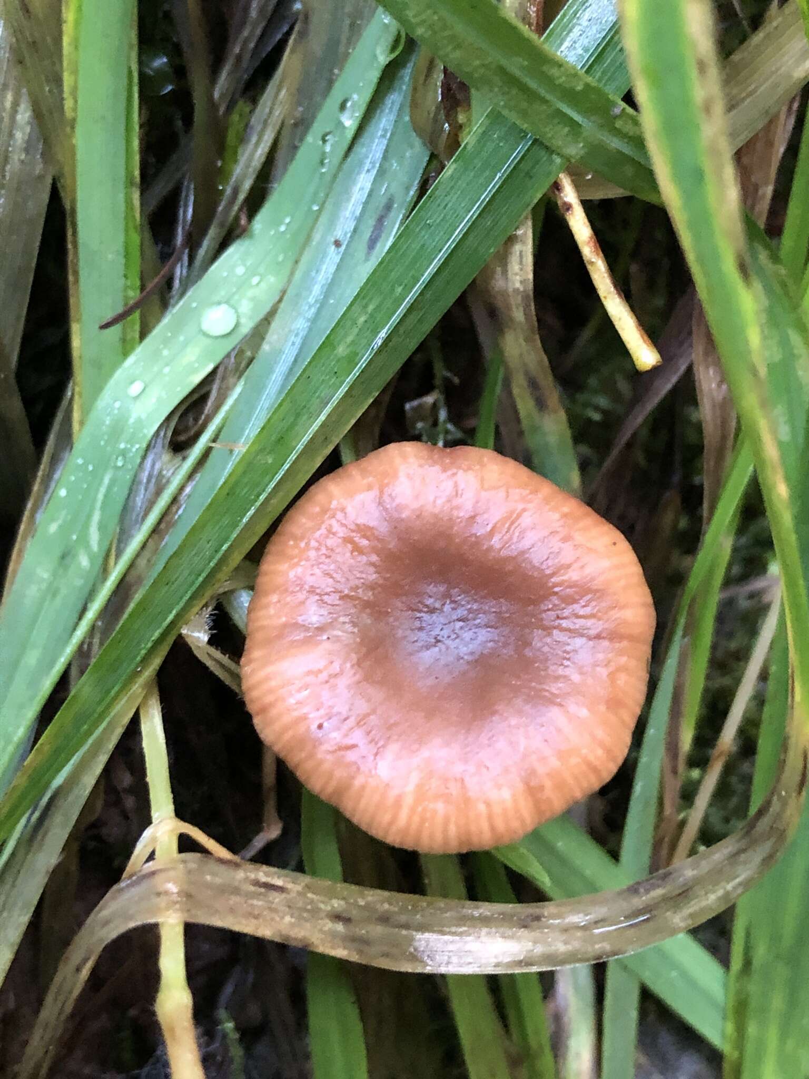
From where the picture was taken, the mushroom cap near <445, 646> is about 9.9 cm away.
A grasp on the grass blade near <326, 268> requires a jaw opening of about 0.6 cm.
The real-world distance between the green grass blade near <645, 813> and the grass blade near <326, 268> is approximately 6.8 cm.
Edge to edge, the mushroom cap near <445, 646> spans 4.2 cm.
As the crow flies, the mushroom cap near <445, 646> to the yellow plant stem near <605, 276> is 4.1 cm.
